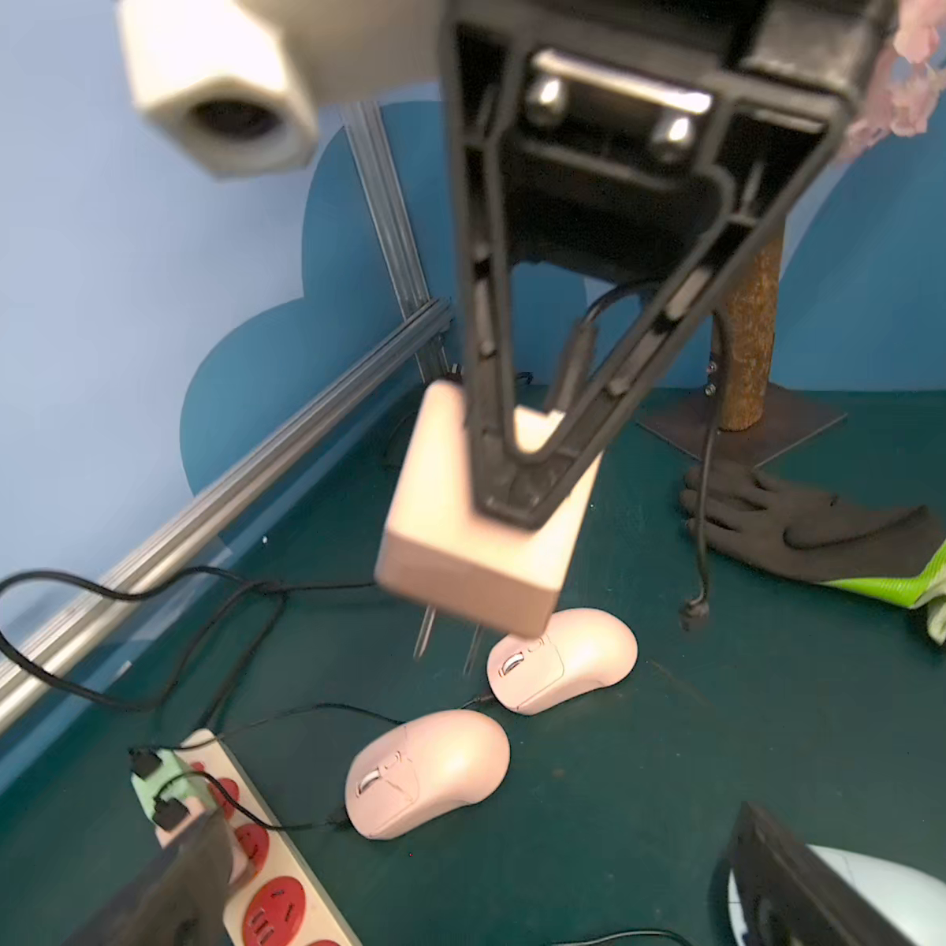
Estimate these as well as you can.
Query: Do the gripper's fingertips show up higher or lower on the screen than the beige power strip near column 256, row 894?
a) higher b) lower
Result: a) higher
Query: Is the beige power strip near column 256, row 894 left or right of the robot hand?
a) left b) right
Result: a) left
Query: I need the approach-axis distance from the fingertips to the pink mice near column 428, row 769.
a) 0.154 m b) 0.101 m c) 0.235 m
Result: a) 0.154 m
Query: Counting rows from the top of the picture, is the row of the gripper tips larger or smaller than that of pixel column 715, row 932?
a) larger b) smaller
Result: b) smaller
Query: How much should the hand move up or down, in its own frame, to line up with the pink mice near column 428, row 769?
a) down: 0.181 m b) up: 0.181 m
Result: a) down: 0.181 m
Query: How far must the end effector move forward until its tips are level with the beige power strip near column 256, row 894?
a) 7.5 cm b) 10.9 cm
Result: b) 10.9 cm
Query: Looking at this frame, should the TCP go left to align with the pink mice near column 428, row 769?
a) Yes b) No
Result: a) Yes
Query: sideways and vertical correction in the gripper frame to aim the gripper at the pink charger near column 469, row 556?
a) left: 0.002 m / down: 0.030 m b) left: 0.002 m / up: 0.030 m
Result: b) left: 0.002 m / up: 0.030 m
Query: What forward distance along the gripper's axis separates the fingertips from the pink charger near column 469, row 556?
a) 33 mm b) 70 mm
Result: a) 33 mm
